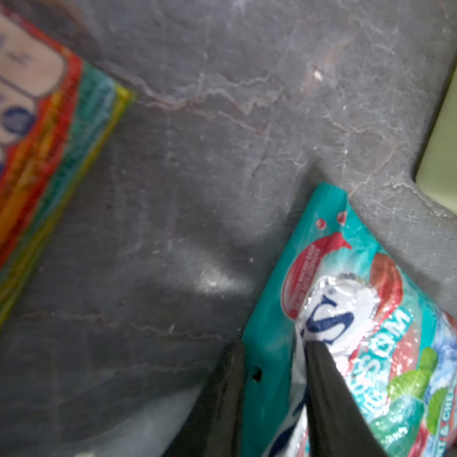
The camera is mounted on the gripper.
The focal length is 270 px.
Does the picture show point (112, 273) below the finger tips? No.
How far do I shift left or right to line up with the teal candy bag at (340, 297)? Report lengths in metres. Right by 0.024 m.
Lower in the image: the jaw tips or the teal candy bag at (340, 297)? The jaw tips.
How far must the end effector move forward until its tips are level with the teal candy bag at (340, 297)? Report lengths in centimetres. 0.7 cm.
